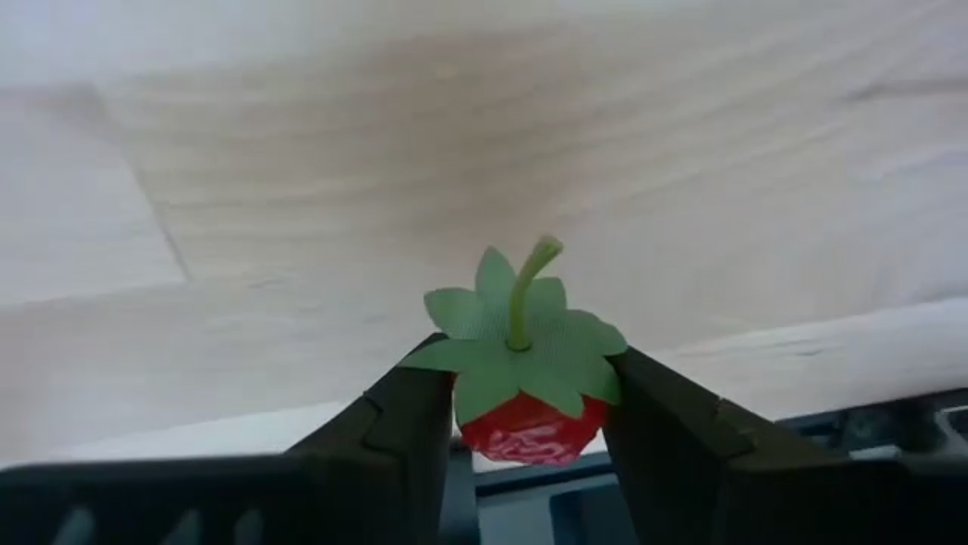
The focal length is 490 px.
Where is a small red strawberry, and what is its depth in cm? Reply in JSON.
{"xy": [525, 348], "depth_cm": 9.0}
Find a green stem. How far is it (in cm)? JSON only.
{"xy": [546, 250], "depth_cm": 10.2}
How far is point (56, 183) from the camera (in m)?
0.108
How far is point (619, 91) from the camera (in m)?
0.111
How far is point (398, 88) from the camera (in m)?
0.106
